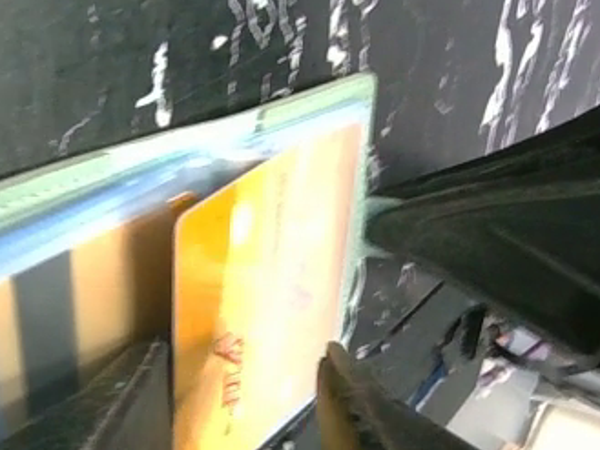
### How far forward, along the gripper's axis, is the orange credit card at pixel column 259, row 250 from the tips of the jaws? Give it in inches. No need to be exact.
1 inch

